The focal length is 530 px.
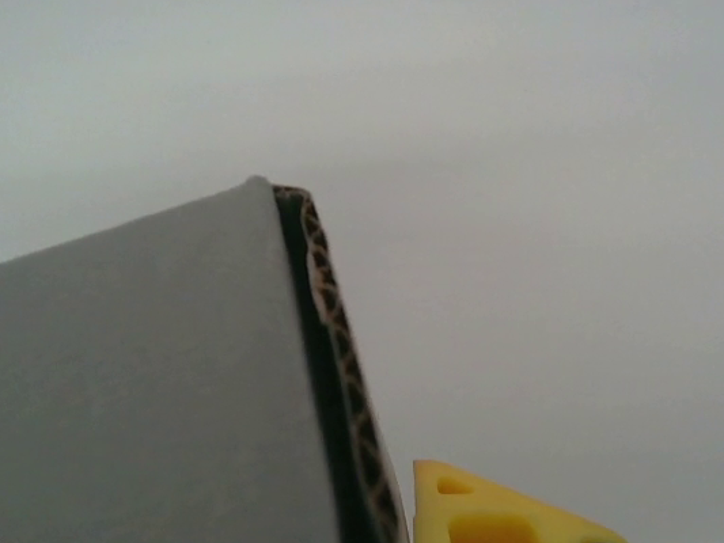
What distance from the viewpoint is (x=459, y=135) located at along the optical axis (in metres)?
0.32

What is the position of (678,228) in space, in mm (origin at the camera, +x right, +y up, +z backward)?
(175, 24, -283)

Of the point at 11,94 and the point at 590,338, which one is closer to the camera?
the point at 590,338

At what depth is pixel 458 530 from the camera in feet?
0.23

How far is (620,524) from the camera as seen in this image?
0.22 meters

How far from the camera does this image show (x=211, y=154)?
1.070ft

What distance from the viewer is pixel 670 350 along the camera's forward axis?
0.25m

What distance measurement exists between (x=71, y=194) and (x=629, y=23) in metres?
0.38

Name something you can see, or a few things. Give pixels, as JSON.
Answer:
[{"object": "paper box", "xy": [131, 426]}]

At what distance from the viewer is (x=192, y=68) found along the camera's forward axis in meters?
0.36

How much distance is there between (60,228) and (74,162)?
4.7 centimetres

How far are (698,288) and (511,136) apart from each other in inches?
5.35

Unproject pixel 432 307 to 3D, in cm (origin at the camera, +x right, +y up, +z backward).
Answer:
(3.6, -1.8, -27.0)

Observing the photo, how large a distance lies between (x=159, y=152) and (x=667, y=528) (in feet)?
1.09

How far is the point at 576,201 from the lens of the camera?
29.5cm

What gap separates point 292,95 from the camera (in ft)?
1.13

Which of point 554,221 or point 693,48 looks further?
point 693,48

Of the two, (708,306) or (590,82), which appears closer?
(708,306)
